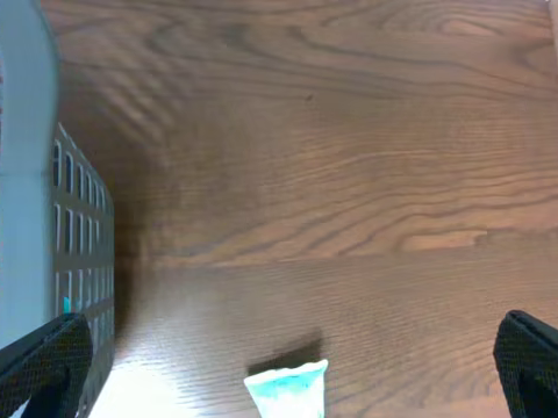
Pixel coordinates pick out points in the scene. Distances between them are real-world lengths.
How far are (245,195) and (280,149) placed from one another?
0.07 meters

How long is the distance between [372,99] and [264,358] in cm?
33.2

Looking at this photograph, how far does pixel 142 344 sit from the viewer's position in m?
0.39

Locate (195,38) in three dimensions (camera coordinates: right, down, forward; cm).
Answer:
(-9.7, -20.0, 44.5)

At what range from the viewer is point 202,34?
447mm

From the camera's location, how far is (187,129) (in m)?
0.43

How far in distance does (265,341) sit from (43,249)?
30.6cm

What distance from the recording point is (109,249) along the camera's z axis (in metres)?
0.36

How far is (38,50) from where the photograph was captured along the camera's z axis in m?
0.15

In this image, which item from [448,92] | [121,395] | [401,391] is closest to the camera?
[121,395]

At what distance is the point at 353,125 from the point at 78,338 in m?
0.42

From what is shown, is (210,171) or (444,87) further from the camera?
(444,87)

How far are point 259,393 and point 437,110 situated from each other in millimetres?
397

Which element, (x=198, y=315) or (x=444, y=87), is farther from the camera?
(x=444, y=87)

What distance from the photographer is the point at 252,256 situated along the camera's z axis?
42.0 cm

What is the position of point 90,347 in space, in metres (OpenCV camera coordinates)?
(-0.041, 0.030, 0.084)

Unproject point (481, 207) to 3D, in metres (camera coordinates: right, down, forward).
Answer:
(0.259, -0.002, 0.467)

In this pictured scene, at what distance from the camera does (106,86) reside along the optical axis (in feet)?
1.39

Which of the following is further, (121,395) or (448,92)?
(448,92)

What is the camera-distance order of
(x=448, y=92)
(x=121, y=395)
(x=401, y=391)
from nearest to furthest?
(x=121, y=395)
(x=401, y=391)
(x=448, y=92)

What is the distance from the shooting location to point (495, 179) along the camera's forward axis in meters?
0.47

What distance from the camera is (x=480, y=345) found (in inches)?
17.43

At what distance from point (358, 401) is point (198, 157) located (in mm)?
326
